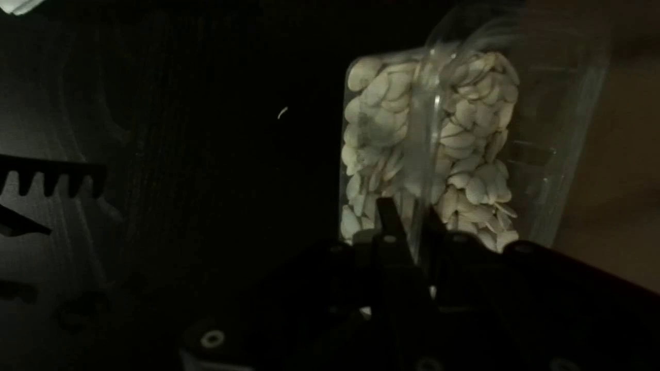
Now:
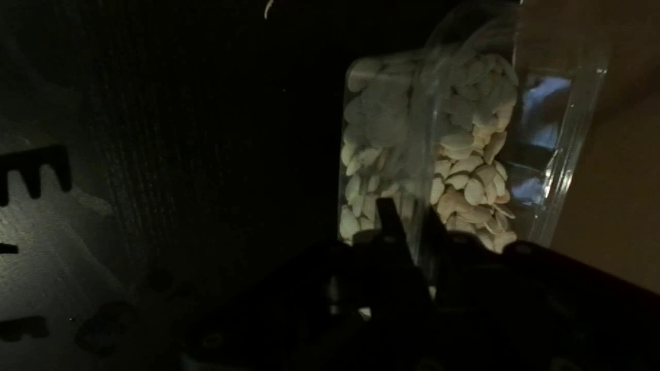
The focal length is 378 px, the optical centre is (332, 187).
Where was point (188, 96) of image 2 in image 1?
[206, 154]
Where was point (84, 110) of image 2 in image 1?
[130, 146]
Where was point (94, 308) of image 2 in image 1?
[78, 291]
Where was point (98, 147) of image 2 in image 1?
[130, 173]
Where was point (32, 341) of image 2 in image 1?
[21, 304]
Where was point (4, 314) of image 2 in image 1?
[11, 276]
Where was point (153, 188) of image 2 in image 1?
[158, 212]
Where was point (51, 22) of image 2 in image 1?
[131, 86]
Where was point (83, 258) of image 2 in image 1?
[86, 250]
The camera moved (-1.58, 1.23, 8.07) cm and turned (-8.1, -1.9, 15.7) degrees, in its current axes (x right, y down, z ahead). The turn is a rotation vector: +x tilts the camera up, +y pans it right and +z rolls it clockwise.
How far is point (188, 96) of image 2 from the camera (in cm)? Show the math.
In image 1: (206, 154)
Lens distortion: small
With the camera's turn undone = (206, 154) rotated by (8.1, 1.9, -15.7) degrees = (206, 135)
Shift in y = 135 - 96 = 39 px
Pixels from centre = 135 - 187 = -52 px
Depth = (focal length * move down - pixels from centre * move ahead) / shift = (378 * 1.23 - (-52) * 8.07) / 39 = (464.94 - (-419.64)) / 39 = 884.58 / 39 = 22.7 cm
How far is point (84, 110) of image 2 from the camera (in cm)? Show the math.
In image 1: (130, 146)
Lens distortion: small
With the camera's turn undone = (130, 146) rotated by (8.1, 1.9, -15.7) degrees = (132, 148)
Shift in x = 132 - 84 = 48 px
Pixels from centre = 132 - 332 = -200 px
Depth = (focal length * move right - pixels from centre * move ahead) / shift = (378 * (-1.58) - (-200) * 8.07) / 48 = (-597.24 - (-1614)) / 48 = 1016.76 / 48 = 21.2 cm
